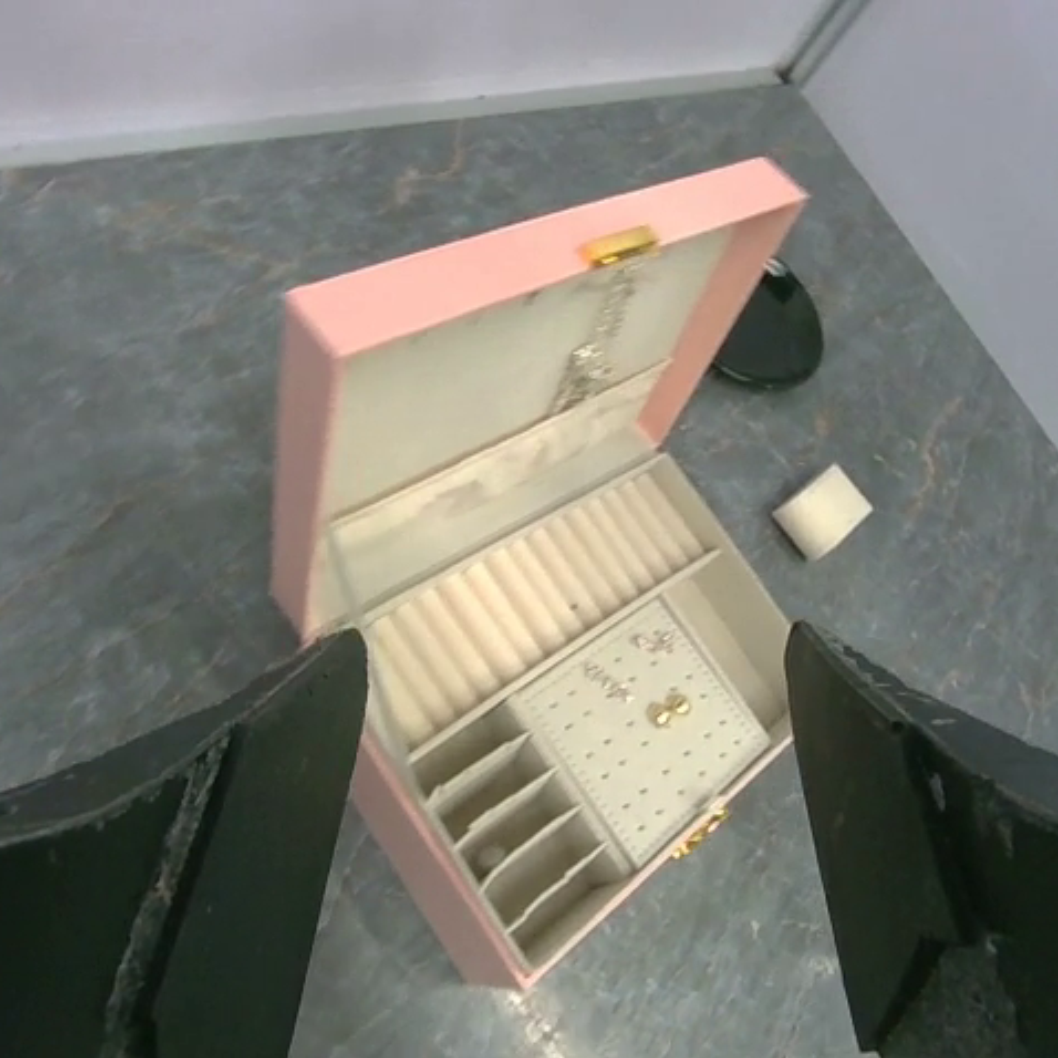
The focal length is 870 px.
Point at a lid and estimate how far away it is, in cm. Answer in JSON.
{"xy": [439, 353], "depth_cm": 30.8}
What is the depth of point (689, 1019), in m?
0.453
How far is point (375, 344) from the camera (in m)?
0.244
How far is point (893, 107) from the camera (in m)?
0.863
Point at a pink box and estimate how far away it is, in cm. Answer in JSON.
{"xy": [483, 507], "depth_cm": 42.8}
